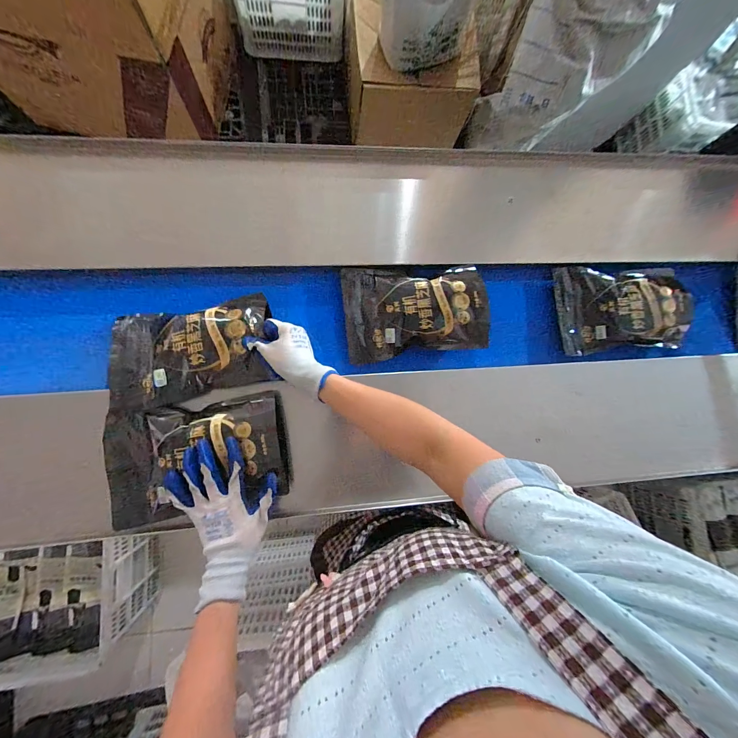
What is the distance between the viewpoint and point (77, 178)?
2.044 ft

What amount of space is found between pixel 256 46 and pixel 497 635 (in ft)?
5.935

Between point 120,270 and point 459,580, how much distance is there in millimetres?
940

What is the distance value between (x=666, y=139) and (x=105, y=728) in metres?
2.924

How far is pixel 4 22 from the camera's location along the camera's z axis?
2.819ft

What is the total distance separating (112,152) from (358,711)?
2.981ft

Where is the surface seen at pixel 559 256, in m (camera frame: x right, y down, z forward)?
(0.427, -0.253, 0.709)

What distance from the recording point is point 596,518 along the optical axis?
0.723 ft

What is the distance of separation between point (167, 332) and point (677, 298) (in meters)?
0.915

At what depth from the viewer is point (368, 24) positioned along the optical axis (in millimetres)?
1020

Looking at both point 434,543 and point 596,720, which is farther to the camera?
point 434,543

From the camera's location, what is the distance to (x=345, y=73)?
127.1 centimetres

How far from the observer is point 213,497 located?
44.5 cm

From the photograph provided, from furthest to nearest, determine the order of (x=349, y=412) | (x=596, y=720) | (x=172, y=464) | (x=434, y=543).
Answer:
(x=172, y=464) → (x=349, y=412) → (x=434, y=543) → (x=596, y=720)

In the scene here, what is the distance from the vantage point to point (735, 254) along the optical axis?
2.628 feet

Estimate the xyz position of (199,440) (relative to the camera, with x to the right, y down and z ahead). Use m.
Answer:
(-0.241, 0.102, 0.451)

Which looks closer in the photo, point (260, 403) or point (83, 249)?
point (260, 403)

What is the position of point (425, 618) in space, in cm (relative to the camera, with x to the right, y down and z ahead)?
(3.7, 16.6, 21.1)

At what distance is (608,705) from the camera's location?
0.141m

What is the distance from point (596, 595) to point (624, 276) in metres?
0.665

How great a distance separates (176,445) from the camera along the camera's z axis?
46.9 centimetres

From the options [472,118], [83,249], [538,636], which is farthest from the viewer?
[472,118]

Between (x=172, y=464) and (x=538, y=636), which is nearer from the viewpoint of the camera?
(x=538, y=636)
